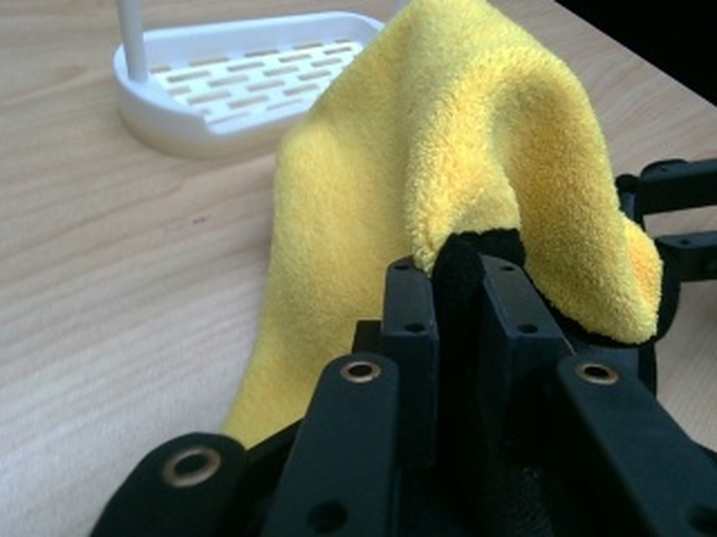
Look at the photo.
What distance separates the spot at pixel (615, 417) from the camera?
5.8 centimeters
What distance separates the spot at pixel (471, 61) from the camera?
11.3 centimeters
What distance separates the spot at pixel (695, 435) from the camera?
19.4 centimeters
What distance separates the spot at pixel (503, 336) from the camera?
7.7 centimeters
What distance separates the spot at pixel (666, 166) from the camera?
21.5 centimeters
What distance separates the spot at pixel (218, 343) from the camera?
17.7 centimeters
